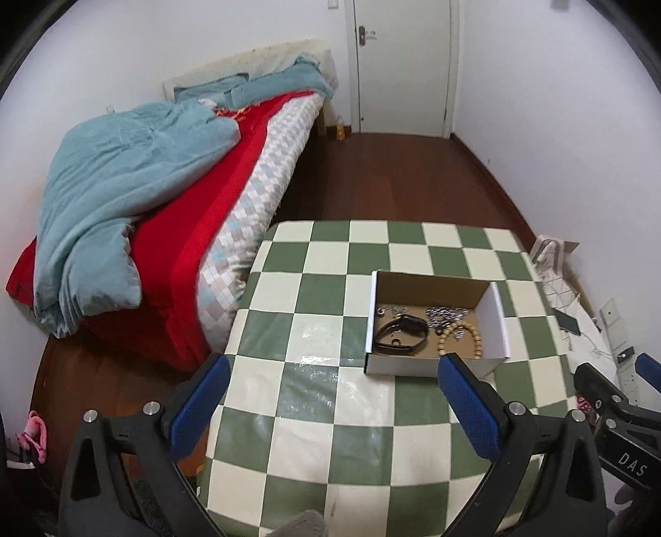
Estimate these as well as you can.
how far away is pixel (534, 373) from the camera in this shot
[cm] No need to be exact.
28 centimetres from the camera.

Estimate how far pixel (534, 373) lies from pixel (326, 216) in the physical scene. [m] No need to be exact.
About 1.14 metres.

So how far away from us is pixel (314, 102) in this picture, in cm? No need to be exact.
Depth: 129 centimetres.

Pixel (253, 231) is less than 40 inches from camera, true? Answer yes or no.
Yes.

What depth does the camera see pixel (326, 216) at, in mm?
The camera is 1257 millimetres from pixel (326, 216).

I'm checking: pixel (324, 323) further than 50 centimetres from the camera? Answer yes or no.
No.

